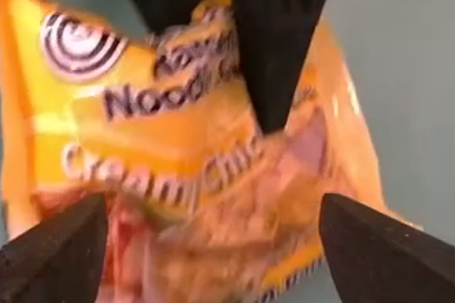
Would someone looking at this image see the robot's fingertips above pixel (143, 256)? yes
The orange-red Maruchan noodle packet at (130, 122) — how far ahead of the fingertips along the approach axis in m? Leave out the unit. 0.005
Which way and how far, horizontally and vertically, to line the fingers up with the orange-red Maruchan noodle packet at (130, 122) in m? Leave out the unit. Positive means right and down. (-0.021, -0.021)
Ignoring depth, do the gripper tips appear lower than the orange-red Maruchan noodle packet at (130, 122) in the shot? yes
